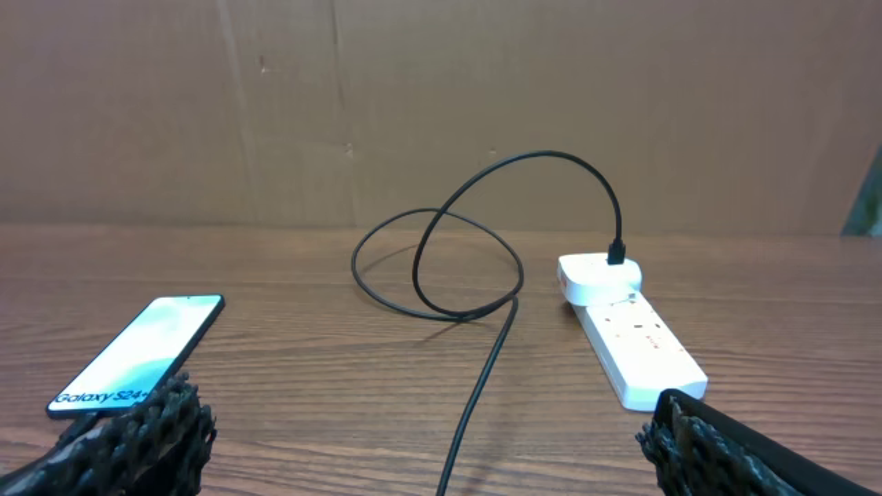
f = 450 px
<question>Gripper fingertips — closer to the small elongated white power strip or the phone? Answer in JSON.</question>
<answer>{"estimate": "small elongated white power strip"}</answer>
